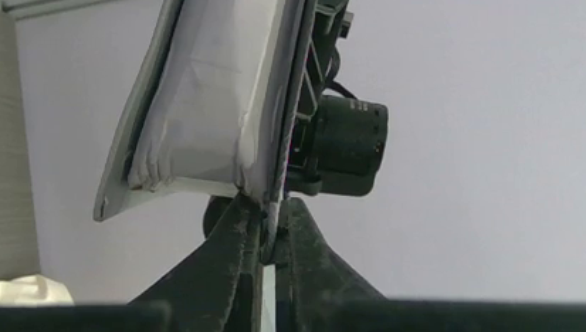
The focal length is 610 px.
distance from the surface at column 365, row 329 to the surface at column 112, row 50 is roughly 995 mm
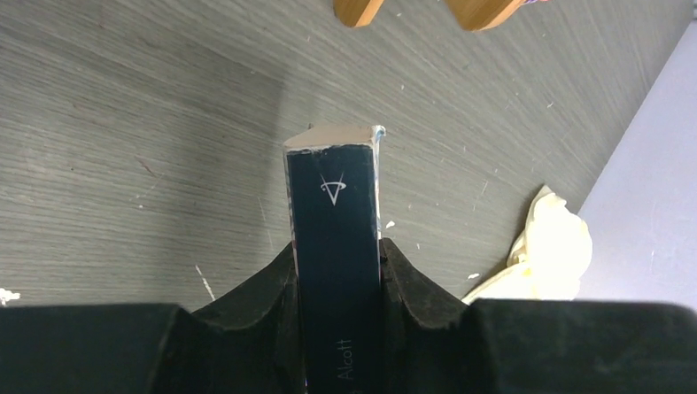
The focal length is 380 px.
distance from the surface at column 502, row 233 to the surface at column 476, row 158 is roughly 173 mm
